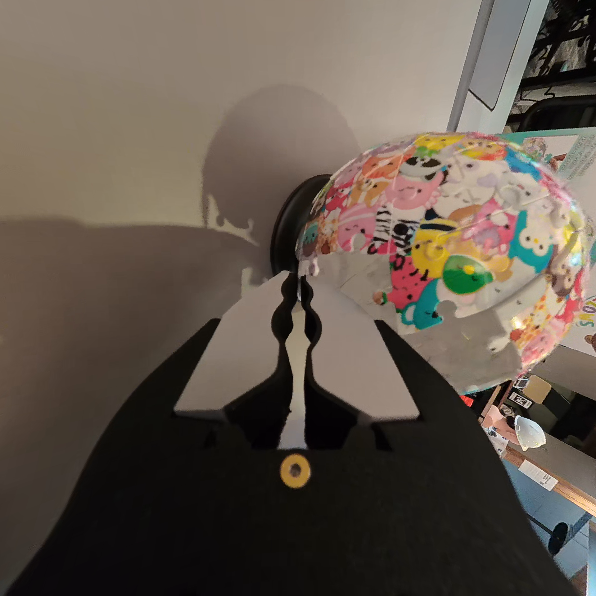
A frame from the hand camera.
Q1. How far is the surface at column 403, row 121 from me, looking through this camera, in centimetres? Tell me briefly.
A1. Somewhere near 19.7 cm.

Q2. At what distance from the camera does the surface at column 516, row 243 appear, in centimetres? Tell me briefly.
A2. It's 7.3 cm away.

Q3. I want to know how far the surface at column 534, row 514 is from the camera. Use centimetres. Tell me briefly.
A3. It's 384.9 cm away.

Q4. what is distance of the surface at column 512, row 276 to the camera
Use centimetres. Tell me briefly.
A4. It's 7.3 cm away.

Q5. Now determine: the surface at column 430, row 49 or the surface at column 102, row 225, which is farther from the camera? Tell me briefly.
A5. It's the surface at column 430, row 49.

